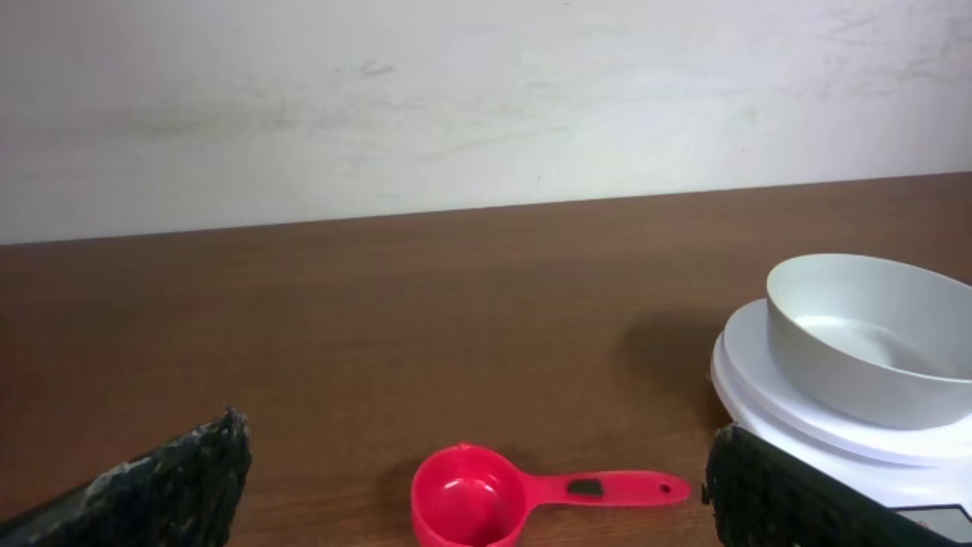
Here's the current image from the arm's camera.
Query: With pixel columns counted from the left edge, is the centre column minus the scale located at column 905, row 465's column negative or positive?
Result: negative
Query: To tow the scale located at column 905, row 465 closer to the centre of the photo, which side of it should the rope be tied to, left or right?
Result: left
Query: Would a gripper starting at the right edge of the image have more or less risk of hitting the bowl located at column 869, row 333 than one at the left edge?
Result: more
